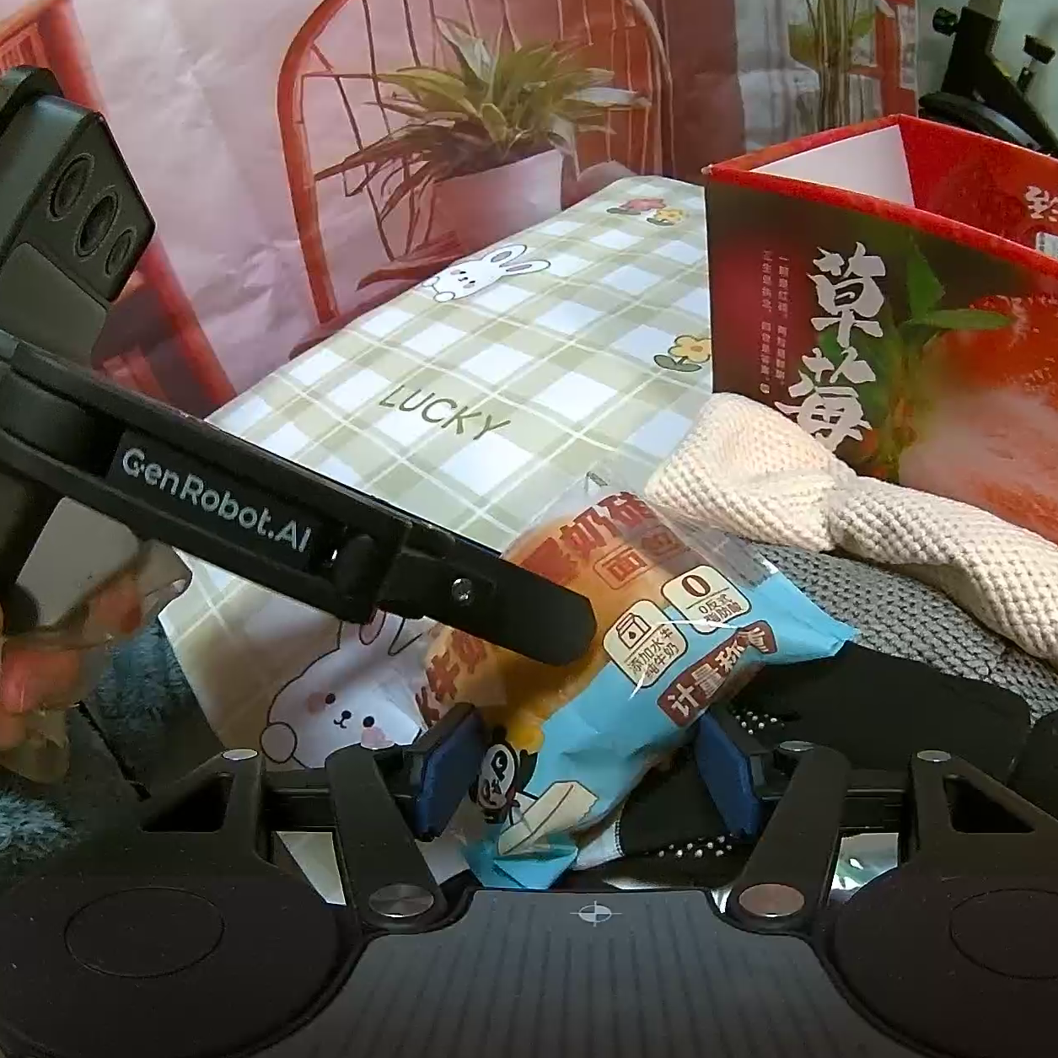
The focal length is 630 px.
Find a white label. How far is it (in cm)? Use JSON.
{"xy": [703, 597], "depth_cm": 14.4}
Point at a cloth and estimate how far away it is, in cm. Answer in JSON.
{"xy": [745, 471], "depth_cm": 21.9}
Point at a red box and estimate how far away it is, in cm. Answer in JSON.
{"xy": [891, 303], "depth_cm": 17.8}
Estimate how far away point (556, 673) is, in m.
0.153
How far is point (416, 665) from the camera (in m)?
0.232
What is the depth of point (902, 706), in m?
0.145
